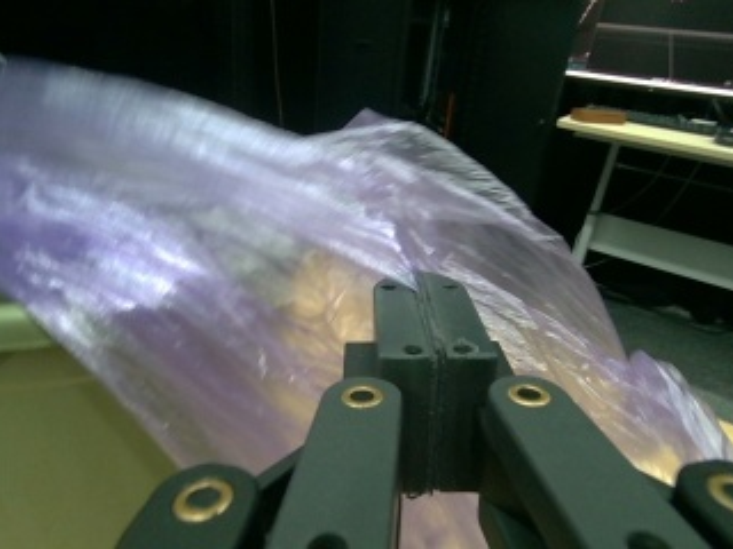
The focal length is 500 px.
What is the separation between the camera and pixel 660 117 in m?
1.542

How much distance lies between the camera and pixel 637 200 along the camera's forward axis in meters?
1.842

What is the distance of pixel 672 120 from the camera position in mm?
1534

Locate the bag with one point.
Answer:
[175,229]

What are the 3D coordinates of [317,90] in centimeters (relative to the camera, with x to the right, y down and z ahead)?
(-16.5, -62.0, 167.5)

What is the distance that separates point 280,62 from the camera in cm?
156.3

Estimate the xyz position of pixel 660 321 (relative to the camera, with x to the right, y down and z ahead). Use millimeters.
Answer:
(1133, 181, 1893)

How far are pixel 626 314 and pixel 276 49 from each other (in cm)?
159.3

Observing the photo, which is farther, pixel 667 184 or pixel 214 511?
pixel 667 184

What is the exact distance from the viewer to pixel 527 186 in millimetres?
1689

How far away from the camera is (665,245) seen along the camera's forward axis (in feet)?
5.773

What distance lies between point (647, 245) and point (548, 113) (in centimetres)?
63.6

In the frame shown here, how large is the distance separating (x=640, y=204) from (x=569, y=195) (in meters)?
0.261

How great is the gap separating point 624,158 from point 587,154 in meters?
0.124

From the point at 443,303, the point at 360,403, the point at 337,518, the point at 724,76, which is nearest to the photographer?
the point at 337,518

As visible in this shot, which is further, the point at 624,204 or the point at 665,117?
the point at 624,204

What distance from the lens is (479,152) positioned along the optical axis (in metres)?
1.934

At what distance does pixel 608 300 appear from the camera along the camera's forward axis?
2002mm
